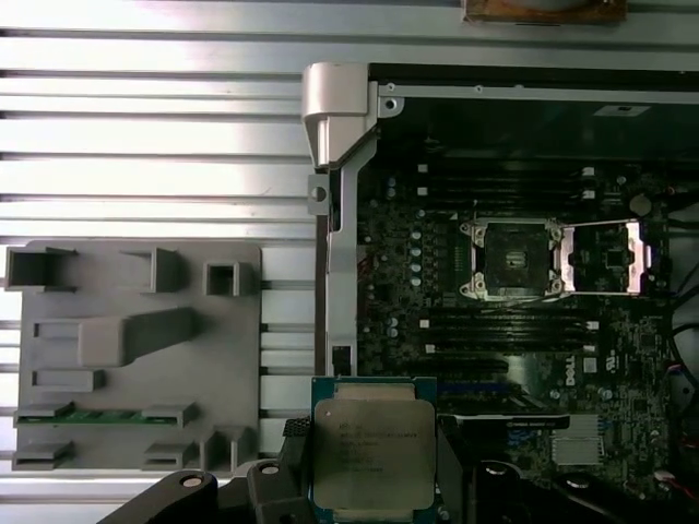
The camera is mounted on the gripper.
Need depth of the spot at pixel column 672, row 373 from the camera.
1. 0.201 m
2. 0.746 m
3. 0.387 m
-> 3.
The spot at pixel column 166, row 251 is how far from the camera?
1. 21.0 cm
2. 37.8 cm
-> 2.
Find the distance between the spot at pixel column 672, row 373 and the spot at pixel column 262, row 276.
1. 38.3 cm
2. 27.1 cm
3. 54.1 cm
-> 1.
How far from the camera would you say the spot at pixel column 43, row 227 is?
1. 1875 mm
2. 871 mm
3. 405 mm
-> 3.
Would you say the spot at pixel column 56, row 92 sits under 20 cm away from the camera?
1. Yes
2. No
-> 2.
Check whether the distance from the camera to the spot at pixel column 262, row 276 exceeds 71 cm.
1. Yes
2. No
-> 2.
